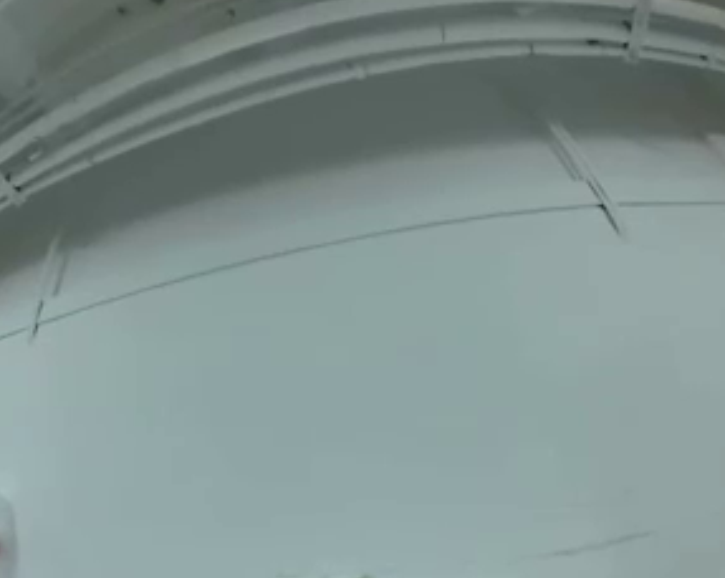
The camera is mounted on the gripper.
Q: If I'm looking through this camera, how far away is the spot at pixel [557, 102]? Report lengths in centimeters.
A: I'd say 197.7 centimeters.
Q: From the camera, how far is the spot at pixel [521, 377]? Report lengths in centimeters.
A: The camera is 109.6 centimeters from the spot at pixel [521, 377].
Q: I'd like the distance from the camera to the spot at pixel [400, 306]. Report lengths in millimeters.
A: The spot at pixel [400, 306] sits about 1284 millimeters away.
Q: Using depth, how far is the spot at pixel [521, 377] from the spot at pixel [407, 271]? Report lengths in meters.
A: It's about 0.513 meters.
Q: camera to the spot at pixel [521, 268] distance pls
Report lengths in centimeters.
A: 133.1 centimeters.
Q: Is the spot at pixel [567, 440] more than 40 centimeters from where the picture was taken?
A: Yes
